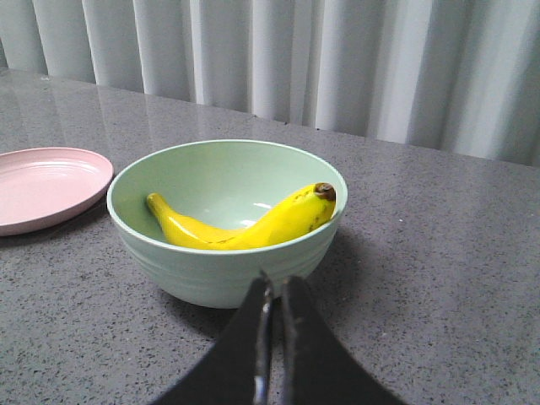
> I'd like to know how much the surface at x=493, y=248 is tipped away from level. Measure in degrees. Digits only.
0
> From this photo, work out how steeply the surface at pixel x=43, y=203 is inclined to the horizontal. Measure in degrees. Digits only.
3
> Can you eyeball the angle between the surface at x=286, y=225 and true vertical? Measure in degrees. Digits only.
29
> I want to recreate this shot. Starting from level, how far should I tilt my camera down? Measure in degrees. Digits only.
30
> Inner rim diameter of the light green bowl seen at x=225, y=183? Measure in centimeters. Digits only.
18.9
